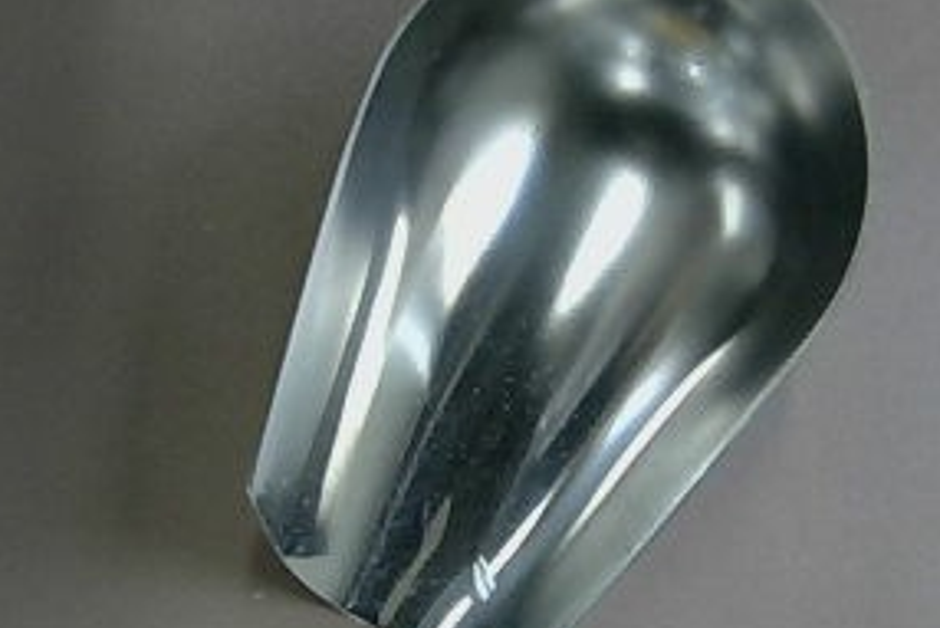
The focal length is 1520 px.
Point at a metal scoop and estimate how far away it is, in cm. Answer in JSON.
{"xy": [560, 406], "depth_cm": 29.9}
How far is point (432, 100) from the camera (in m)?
0.288
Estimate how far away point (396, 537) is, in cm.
30.4
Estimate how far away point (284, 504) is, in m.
0.298
